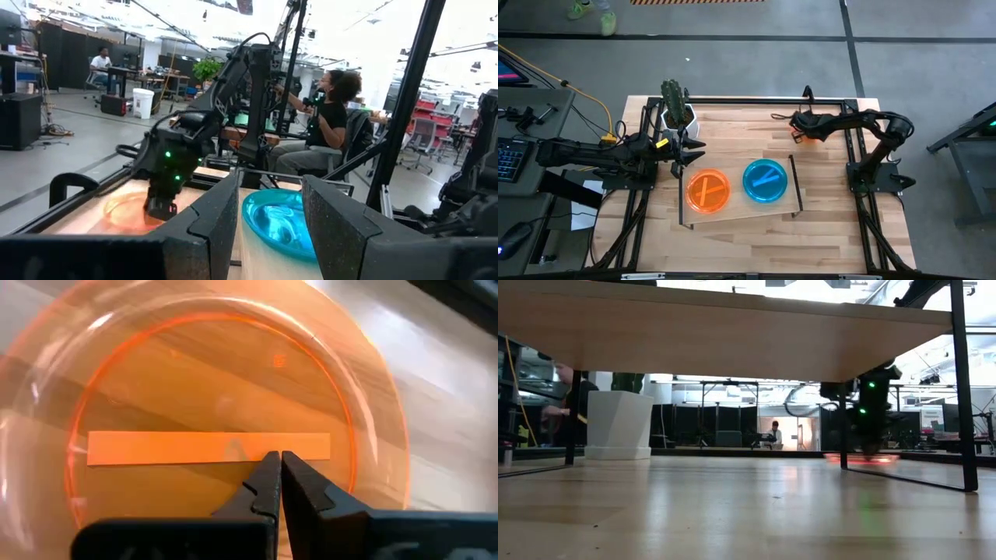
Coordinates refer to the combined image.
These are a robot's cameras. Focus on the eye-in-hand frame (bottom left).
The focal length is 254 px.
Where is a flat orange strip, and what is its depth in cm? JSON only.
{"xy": [156, 448], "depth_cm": 8.9}
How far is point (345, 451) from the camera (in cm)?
12.1
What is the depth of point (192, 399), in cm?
9.7
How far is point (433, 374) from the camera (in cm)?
13.0
